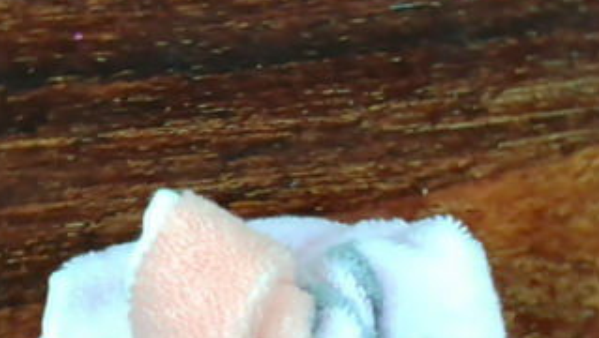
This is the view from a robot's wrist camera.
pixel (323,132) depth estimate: 0.29 metres
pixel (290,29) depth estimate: 0.29 metres
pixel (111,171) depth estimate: 0.28 metres
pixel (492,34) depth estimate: 0.30 metres
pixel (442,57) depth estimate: 0.30 metres
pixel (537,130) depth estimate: 0.30 metres
